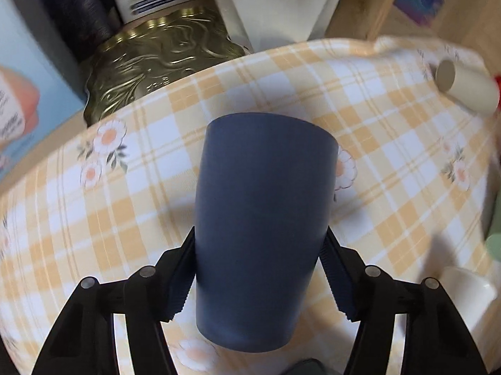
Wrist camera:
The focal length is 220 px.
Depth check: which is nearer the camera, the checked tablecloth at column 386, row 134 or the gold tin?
the checked tablecloth
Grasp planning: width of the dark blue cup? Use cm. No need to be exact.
6 centimeters
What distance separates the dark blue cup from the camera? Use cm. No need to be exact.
8 centimeters
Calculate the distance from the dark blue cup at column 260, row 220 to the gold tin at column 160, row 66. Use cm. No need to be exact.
25 centimeters
